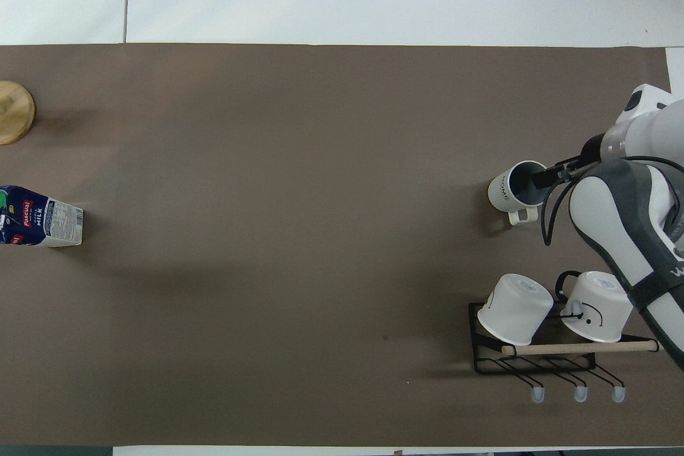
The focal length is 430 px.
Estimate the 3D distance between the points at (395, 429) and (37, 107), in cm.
95.1
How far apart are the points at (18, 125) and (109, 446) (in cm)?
65.4
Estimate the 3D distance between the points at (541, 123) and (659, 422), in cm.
60.9
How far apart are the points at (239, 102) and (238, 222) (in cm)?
24.7
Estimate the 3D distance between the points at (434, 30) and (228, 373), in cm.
81.0
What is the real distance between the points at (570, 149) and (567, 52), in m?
0.202
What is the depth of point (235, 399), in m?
0.821
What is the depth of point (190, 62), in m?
0.890
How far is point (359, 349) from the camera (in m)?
0.833
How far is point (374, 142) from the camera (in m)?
0.876
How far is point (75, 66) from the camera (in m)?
0.889
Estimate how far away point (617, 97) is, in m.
0.883
